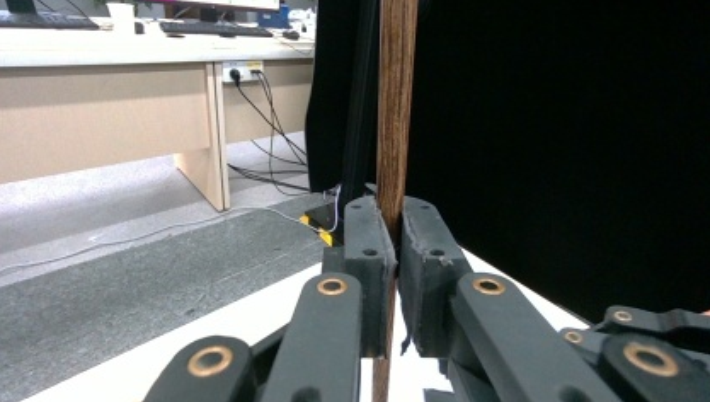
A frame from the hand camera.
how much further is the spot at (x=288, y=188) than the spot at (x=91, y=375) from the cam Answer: It's 1.668 meters farther away.
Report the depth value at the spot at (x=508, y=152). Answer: It's about 1.143 meters away.
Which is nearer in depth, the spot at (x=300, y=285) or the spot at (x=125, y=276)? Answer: The spot at (x=300, y=285).
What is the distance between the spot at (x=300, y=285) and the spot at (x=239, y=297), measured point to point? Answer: Straight line: 0.927 meters.
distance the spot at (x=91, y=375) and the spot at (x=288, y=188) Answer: Looks like 1.688 meters.
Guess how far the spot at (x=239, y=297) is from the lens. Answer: 1.299 meters or so.
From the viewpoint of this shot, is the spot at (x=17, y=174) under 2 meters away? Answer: Yes.
